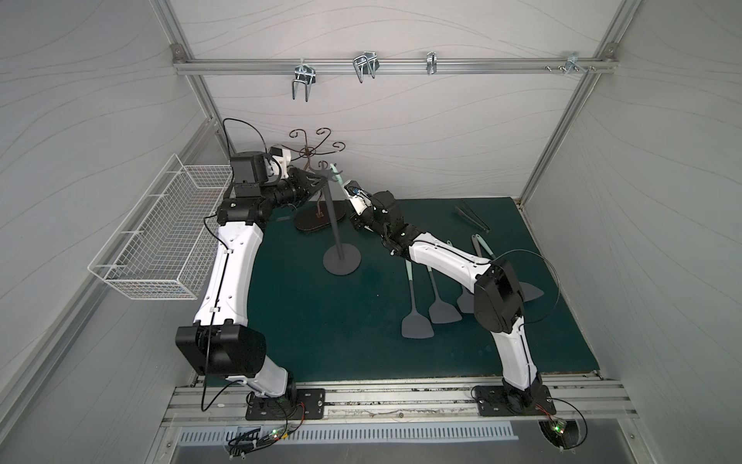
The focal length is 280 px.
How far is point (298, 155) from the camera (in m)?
0.93
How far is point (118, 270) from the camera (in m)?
0.58
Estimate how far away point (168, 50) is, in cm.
76.3
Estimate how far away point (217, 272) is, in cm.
45.8
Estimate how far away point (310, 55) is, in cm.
81.5
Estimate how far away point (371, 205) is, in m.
0.68
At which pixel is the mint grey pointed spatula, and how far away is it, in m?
(479, 238), 1.112 m
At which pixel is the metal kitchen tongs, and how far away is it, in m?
(487, 228), 1.143 m
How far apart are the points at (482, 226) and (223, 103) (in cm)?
103.7
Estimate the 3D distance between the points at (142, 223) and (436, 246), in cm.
65.9
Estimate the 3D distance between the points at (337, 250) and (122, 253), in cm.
57.0
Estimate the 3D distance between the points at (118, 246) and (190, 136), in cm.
41.1
